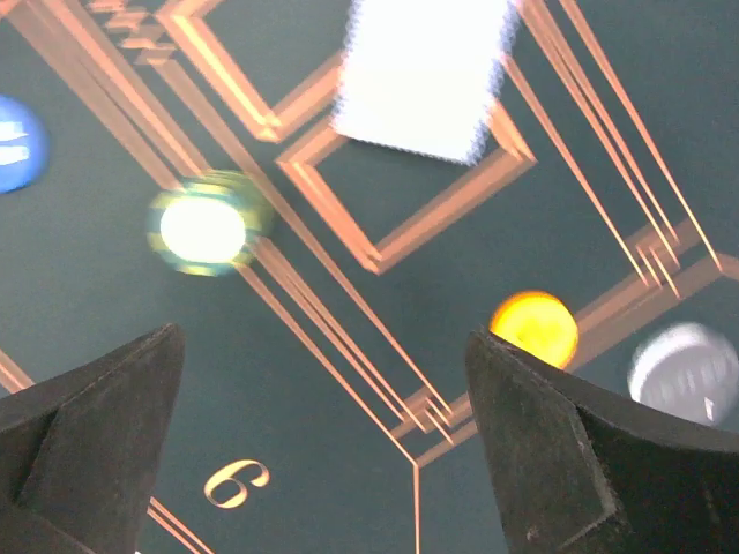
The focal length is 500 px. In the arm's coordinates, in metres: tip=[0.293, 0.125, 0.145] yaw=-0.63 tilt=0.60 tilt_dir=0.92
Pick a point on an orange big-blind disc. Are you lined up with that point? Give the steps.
Orange big-blind disc: at (535, 323)
Where the gripper would land if lowered vertically: (322, 242)
Gap right in the image ~ 0.126 m
Gap up in the image ~ -0.047 m
Image right, in the arm's axes = (cos(yaw), sin(yaw)) = (cos(-0.63), sin(-0.63)) = (0.808, -0.589)
Image up, in the arm's axes = (-sin(yaw), cos(yaw)) = (0.589, 0.808)
Move = gap right * image right + gap up * image up = 0.126 * (0.808, -0.589) + (-0.047) * (0.589, 0.808) = (0.074, -0.112) m
New position = tip + move = (0.293, 0.125) + (0.074, -0.112) = (0.367, 0.013) m
Length of the move = sqrt(0.074**2 + (-0.112)**2) = 0.134 m
Lined up (within 0.02 m)? 0.134 >= 0.02, so no
